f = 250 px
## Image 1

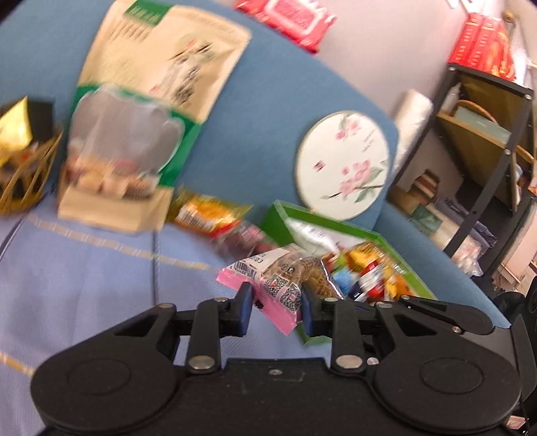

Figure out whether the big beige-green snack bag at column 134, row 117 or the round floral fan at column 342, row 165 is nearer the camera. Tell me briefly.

The big beige-green snack bag is in front.

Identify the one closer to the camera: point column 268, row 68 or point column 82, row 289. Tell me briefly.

Closer: point column 82, row 289

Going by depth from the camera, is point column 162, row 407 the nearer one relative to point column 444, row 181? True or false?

True

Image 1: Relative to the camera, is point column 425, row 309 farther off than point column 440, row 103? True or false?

False

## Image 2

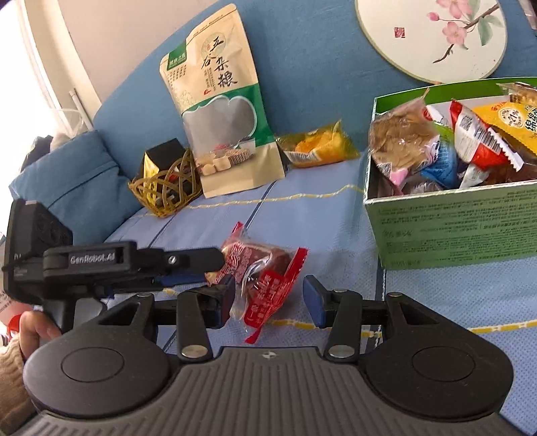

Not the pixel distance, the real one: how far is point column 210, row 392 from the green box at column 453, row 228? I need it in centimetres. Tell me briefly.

About 15.0cm apart.

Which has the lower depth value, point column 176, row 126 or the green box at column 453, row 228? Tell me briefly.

The green box at column 453, row 228 is nearer.

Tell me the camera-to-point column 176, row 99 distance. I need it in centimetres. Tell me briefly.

Maybe 37.4cm.

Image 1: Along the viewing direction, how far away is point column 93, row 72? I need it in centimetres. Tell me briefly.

That's 18.0cm.

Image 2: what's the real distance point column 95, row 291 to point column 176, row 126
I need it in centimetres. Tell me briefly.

Somewhere around 39.4cm.

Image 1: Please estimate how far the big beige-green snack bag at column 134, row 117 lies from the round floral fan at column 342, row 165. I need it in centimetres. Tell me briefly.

33.9cm or so.

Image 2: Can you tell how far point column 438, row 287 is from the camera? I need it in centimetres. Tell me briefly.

It's about 13.6cm away.

